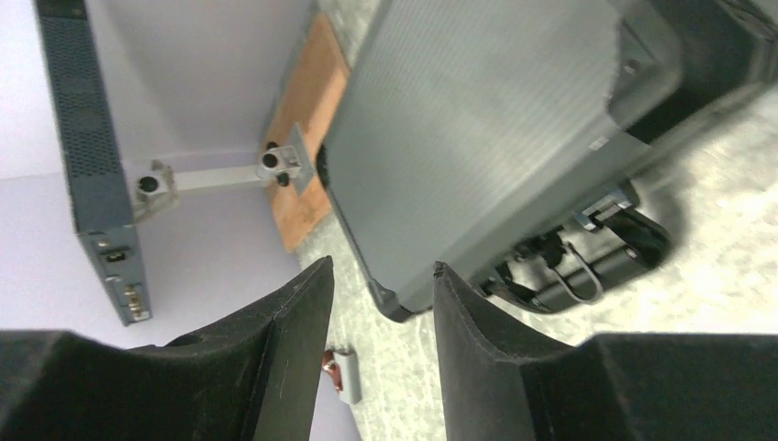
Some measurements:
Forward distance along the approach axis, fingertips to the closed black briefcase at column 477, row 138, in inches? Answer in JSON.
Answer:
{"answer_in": 4.6}
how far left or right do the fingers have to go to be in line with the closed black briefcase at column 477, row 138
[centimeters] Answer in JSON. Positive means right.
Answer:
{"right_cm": 5.6}
